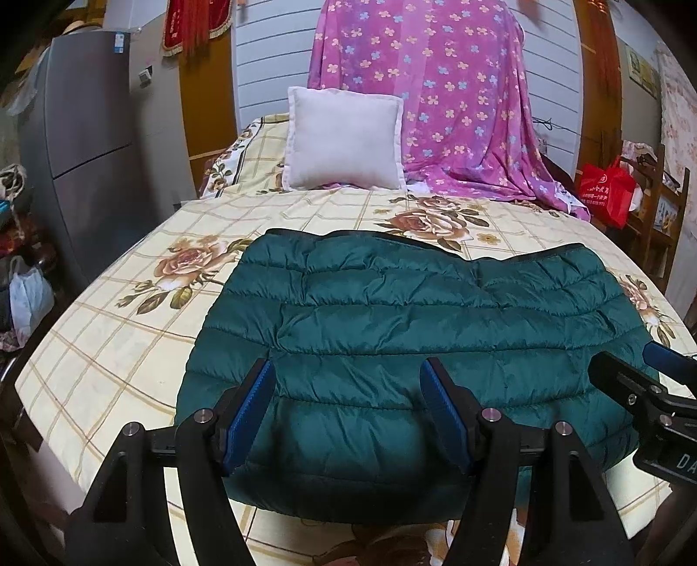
[request] Tell me which of the spot at pixel x=130, y=207 and the spot at pixel x=392, y=482 sits nearer to the lens.
A: the spot at pixel x=392, y=482
B: the spot at pixel x=130, y=207
[reply] A
[request] Measure the spot at pixel x=130, y=207 to the spot at pixel x=392, y=482, straight line.
A: 110.2 centimeters
B: 179.0 centimeters
C: 472.3 centimeters
D: 290.8 centimeters
[reply] B
[request] Looking at this photo, what's the depth of the spot at pixel x=245, y=107?
A: 147.6 centimeters
B: 100.6 centimeters
[reply] B
[request] What's the range from the camera to the spot at pixel x=509, y=425?
A: 6.5 centimeters
B: 3.9 centimeters
[reply] A
[request] Based on this photo, what's the distance between the spot at pixel x=233, y=182 and the spot at pixel x=161, y=123?
A: 89.1 centimeters
B: 162.2 centimeters
[reply] A
[request] How far does the camera sit from the spot at pixel x=161, y=123?
A: 165.3 centimeters
B: 261.2 centimeters
C: 104.6 centimeters
[reply] C
[request] How far apart, point to point, are the spot at pixel x=509, y=425 and the spot at pixel x=249, y=261?
A: 25.1 centimeters
B: 55.1 centimeters
[reply] A
[request] Camera distance of the spot at pixel x=249, y=261?
A: 48.4 centimeters
B: 13.3 centimeters
C: 25.4 centimeters
D: 92.4 centimeters
[reply] C
